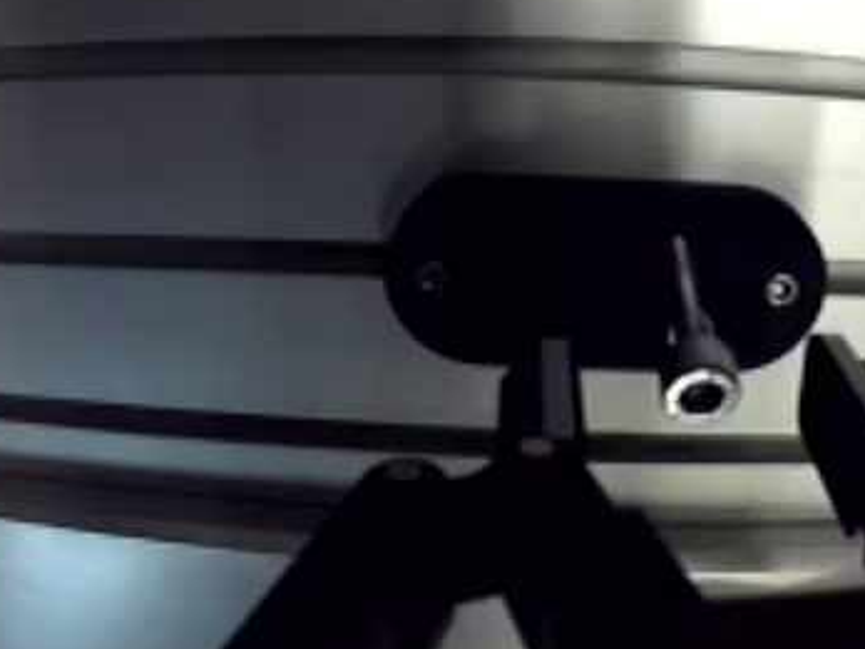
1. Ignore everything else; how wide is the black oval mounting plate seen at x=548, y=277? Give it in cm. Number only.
4.4
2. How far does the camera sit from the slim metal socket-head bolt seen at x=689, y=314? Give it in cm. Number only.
19.7
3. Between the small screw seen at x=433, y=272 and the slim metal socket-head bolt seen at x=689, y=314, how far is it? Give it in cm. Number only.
6.0
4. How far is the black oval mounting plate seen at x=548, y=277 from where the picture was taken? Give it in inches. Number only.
8.6
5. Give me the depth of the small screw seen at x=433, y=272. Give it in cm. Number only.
21.8
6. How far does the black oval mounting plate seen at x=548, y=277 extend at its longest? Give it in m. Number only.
0.103
